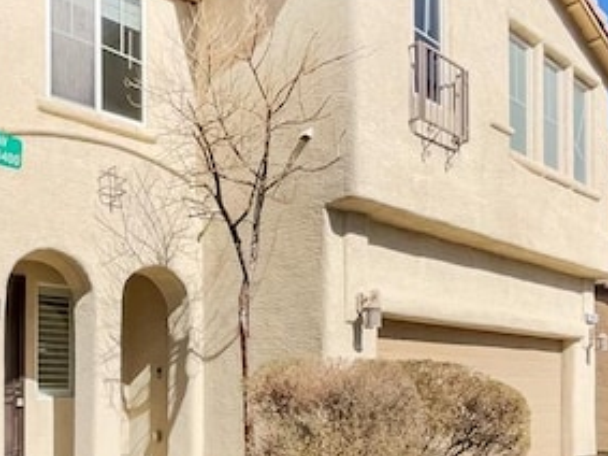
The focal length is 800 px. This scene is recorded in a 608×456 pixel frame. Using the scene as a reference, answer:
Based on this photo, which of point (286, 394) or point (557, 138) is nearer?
point (286, 394)

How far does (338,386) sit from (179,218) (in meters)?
4.47

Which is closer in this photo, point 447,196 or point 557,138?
point 447,196

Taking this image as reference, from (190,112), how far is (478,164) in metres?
4.28

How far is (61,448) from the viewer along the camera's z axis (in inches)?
404

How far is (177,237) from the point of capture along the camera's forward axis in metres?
10.6

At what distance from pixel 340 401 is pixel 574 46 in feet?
37.2

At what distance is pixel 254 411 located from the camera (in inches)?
295

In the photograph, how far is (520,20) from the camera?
13887mm

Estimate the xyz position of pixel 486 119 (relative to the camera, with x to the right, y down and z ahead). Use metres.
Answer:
(2.66, -1.62, 12.39)

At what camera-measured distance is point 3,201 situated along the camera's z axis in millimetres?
8523

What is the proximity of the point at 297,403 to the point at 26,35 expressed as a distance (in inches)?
213

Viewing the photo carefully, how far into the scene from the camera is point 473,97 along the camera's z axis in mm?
12088

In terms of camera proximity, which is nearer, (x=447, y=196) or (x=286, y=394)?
(x=286, y=394)

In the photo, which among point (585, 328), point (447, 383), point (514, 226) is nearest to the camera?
point (447, 383)

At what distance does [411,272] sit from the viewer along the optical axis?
11097mm

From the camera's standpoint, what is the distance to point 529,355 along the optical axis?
14.7 metres

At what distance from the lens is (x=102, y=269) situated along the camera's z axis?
9578 millimetres

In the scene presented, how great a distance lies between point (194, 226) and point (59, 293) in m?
2.06

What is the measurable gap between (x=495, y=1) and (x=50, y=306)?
27.0 ft

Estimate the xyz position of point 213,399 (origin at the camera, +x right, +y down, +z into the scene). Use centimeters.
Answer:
(-120, 224, 1049)

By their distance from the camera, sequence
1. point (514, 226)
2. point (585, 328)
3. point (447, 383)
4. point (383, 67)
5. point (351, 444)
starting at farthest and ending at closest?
1. point (585, 328)
2. point (514, 226)
3. point (383, 67)
4. point (447, 383)
5. point (351, 444)

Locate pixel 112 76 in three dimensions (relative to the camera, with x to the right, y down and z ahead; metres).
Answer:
(-2.52, -2.01, 10.30)
